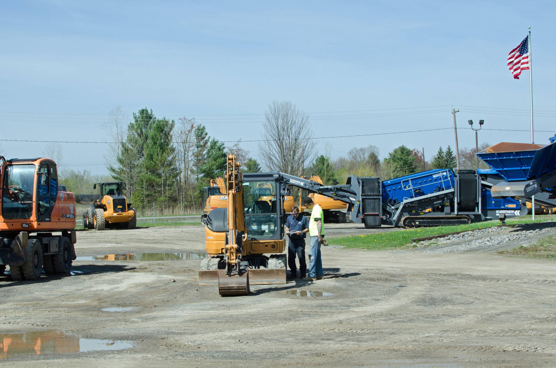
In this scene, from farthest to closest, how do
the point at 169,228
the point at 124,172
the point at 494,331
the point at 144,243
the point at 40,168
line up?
the point at 124,172, the point at 169,228, the point at 144,243, the point at 40,168, the point at 494,331

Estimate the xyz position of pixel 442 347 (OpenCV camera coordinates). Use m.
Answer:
(2.05, 2.04, 6.34)

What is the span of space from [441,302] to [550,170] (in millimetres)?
13816

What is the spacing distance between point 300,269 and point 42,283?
21.5ft

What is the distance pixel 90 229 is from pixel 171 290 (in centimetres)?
2504

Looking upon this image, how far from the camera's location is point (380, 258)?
1714 centimetres

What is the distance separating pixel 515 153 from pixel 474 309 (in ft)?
42.1

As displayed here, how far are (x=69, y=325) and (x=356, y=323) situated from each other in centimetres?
452

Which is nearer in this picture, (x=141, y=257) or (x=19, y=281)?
(x=19, y=281)

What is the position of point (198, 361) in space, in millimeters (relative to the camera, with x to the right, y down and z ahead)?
(-931, 2094, 5988)

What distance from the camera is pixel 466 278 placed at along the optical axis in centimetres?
1215

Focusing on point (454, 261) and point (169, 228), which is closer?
point (454, 261)

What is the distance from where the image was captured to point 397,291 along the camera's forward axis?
10.6 meters

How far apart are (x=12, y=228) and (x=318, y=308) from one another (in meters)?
8.96

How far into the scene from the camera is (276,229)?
11.9 meters

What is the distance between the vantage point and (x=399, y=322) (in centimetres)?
777

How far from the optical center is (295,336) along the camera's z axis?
705cm

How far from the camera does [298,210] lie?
39.3 ft

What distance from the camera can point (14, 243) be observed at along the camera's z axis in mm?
12898

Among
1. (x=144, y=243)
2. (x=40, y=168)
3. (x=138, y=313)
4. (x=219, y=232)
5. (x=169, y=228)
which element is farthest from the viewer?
(x=169, y=228)

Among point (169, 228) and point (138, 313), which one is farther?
point (169, 228)

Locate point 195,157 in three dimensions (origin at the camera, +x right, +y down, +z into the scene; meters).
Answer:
(-9.72, -3.17, 60.19)

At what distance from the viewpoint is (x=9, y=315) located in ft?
29.4
